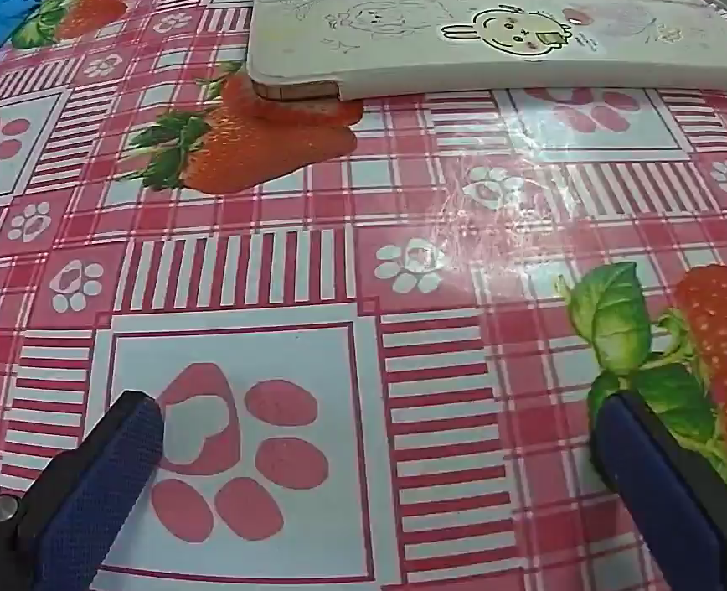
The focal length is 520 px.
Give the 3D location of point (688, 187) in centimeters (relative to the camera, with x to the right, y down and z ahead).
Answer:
(11.2, -3.5, 15.0)

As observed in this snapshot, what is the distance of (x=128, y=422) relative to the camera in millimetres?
96

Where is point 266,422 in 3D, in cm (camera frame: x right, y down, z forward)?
(-2.2, 2.9, 11.5)

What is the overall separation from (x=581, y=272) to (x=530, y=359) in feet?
0.104

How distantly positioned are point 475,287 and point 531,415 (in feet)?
0.121

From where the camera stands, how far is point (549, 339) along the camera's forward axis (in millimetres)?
123

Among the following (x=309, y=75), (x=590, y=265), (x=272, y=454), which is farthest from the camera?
(x=309, y=75)

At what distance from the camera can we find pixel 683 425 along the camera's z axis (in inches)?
4.26

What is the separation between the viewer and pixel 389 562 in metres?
0.098

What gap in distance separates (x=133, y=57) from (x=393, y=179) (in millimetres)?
141

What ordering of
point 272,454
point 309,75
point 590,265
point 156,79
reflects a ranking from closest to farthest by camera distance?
point 272,454, point 590,265, point 309,75, point 156,79

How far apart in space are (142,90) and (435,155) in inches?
4.76

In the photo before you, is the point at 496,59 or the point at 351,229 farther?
the point at 496,59

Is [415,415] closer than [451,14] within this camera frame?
Yes

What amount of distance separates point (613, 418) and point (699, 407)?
0.118ft

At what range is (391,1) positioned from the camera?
0.193m

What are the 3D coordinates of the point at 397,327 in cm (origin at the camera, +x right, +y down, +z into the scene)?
(0.8, 0.8, 12.7)

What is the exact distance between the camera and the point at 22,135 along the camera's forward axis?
0.174 meters

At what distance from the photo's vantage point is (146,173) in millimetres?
157

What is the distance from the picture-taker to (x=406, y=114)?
0.169 meters

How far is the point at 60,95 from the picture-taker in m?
0.186

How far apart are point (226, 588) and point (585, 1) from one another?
26.1 cm

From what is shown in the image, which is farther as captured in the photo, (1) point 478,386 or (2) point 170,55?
(2) point 170,55
